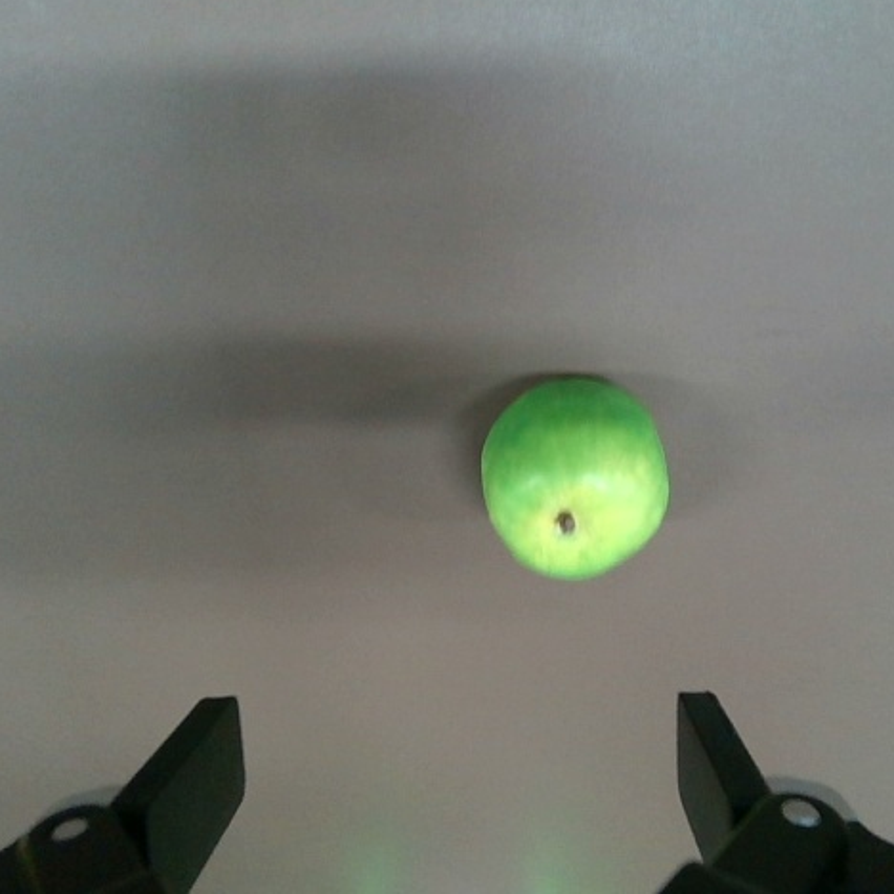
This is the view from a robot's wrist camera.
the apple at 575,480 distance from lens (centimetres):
28.9
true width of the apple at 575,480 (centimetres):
7.8
